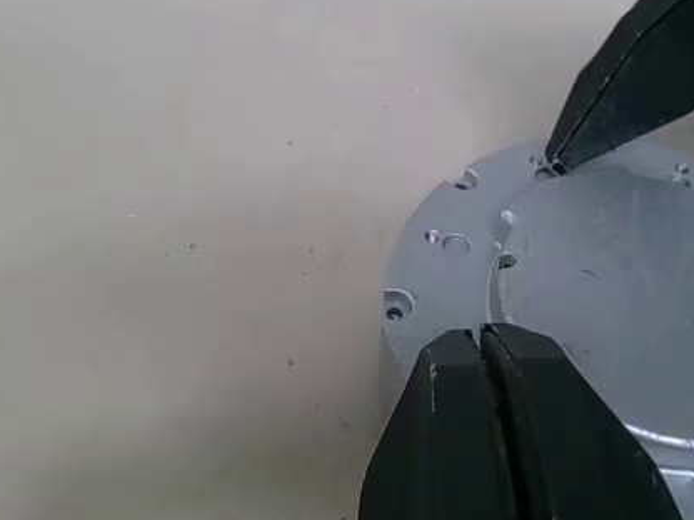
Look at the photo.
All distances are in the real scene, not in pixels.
[request] how far away is point x=92, y=385 from point x=466, y=60
Tell me briefly.
[reply] Best guess: 13.0 cm.
[request] Along the viewing direction, how far away is point x=466, y=60? Tell me briefly.
[reply] Depth: 18.7 cm.
[request] Camera-wise, point x=259, y=444 or point x=269, y=140, which is closer? Tell me briefly.
[reply] It's point x=259, y=444.
[request] Can you tell if point x=633, y=470 is closer to the camera than point x=226, y=287? Yes or no?
[reply] Yes
[request] If you measured straight from point x=259, y=444 to point x=269, y=140 with a ruler, what would you get? Tell me briefly.
[reply] It comes to 7.7 cm.
[request] I'd like the distance from the camera to point x=603, y=82. Tell me briefly.
[reply] 11.9 cm, roughly.
[request] Quick check: how far is point x=633, y=470 from point x=603, y=82? Tell me briefly.
[reply] That's roughly 7.9 cm.
[request] Let me know whether point x=92, y=385 is farther from the camera than 6 cm. Yes or no?
[reply] Yes
